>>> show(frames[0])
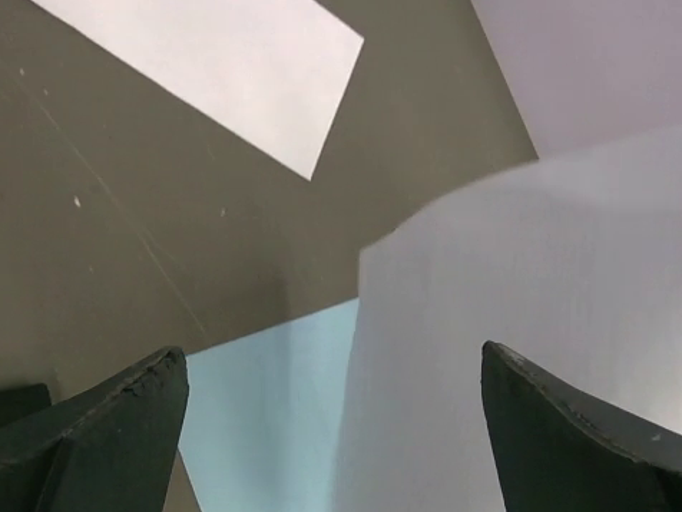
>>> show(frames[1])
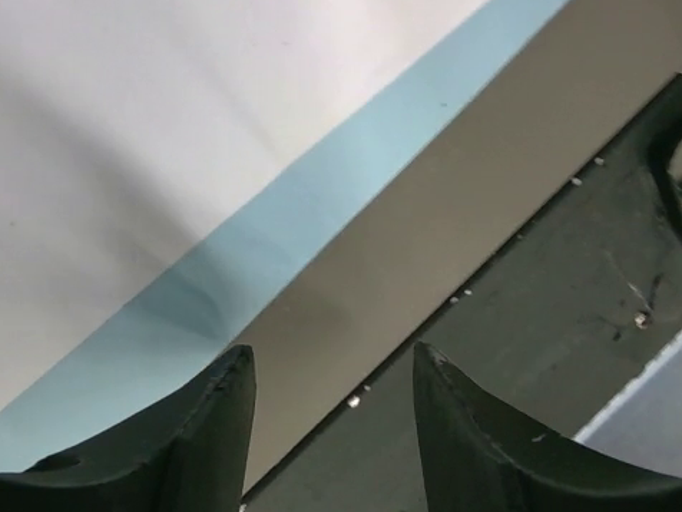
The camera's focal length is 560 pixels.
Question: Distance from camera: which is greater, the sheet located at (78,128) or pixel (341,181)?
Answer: pixel (341,181)

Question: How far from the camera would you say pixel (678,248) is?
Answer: ~8.7 inches

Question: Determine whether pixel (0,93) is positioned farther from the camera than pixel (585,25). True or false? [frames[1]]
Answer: false

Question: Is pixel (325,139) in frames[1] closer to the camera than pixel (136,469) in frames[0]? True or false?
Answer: false

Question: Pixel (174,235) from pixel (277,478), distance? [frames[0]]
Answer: ~8.1 inches

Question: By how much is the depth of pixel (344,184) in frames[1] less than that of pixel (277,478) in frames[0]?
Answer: 10.7 inches

